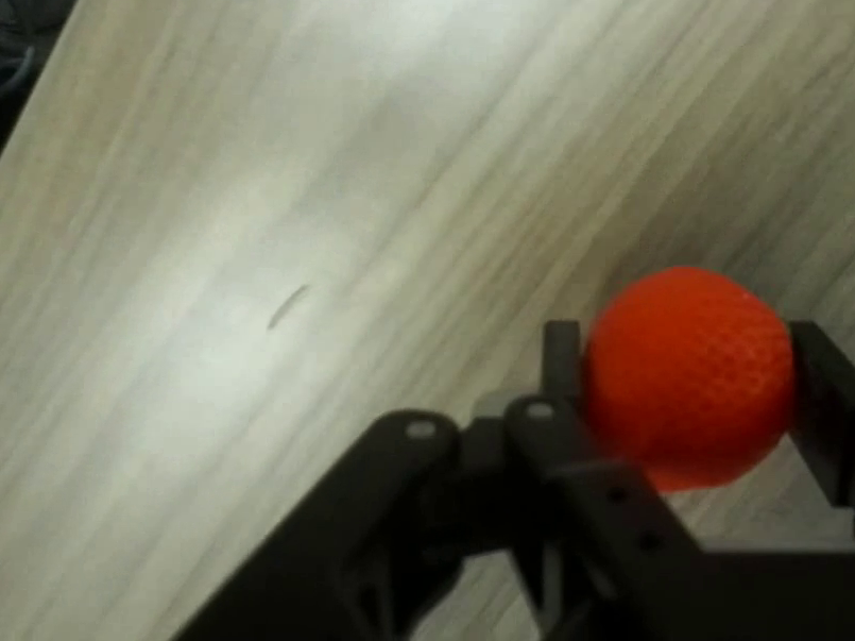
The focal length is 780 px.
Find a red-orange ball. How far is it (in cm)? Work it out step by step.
Location: (690, 389)
Edge pixels: (603, 313), (774, 446)
Apparent size = √((774 - 603)² + (446 - 313)²) = 217 px
Physical size ≈ 4.1 cm
Distance = focal length × physical size / apparent size = 780 × 4.1 / 217 = 14.7 cm
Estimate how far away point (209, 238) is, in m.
0.19
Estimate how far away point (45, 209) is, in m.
0.19
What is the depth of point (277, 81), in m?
0.18
